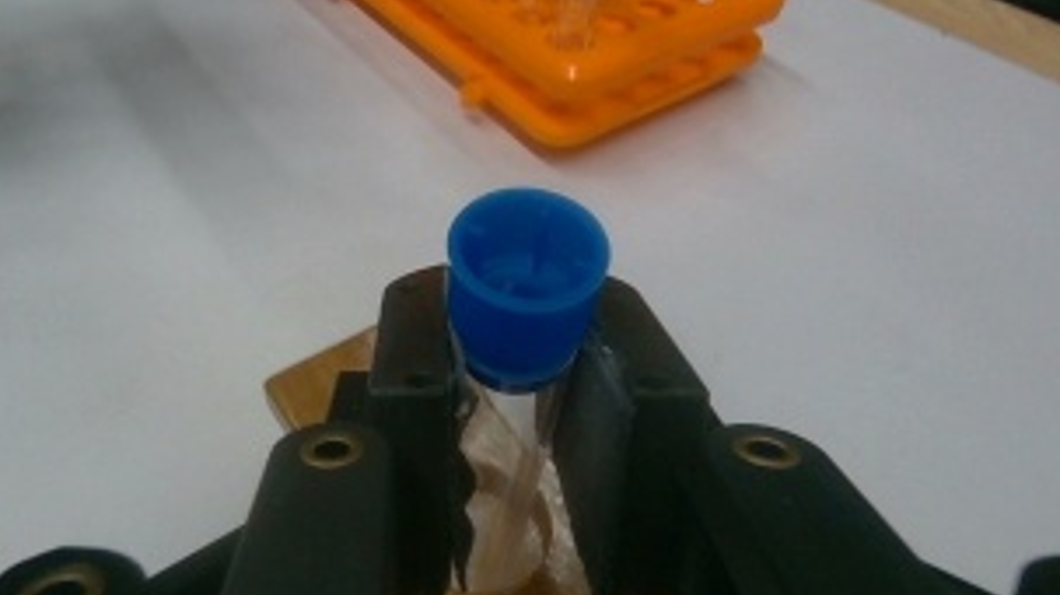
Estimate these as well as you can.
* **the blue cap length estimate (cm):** 2.2
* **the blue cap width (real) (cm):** 1.6
